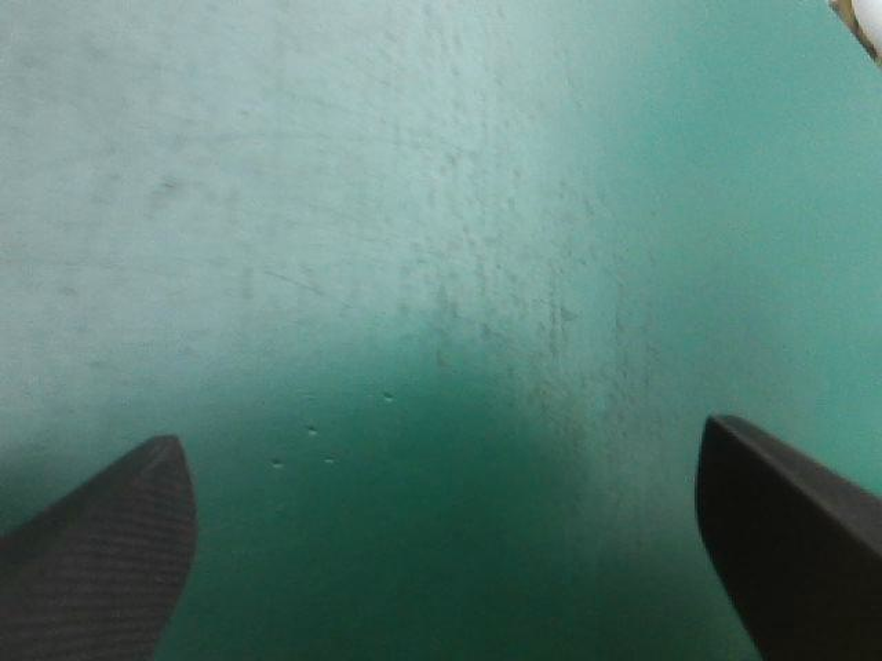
The bare teal-green cover near (415, 208) lies ahead of the gripper tips, along the gripper axis, by 140 millimetres.
Centering the claw on the bare teal-green cover near (415, 208) means moving it 8 millimetres to the left and 15 millimetres up.
